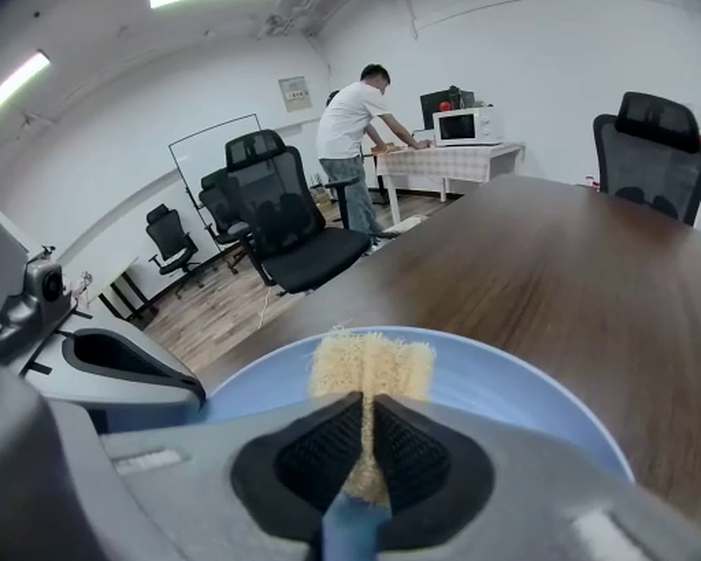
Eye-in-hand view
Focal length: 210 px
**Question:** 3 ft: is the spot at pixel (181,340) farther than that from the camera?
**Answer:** yep

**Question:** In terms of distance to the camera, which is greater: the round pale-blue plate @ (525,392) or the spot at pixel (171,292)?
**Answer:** the spot at pixel (171,292)

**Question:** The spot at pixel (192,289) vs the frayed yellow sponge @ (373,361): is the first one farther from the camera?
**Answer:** yep

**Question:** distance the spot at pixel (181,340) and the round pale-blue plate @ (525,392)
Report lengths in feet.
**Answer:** 7.8 ft

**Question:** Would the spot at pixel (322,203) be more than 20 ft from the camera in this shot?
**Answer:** nope

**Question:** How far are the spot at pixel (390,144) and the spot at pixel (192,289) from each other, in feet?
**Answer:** 11.0 ft

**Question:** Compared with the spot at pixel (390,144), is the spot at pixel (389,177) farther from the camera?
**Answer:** nope

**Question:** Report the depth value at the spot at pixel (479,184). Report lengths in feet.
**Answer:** 7.0 ft

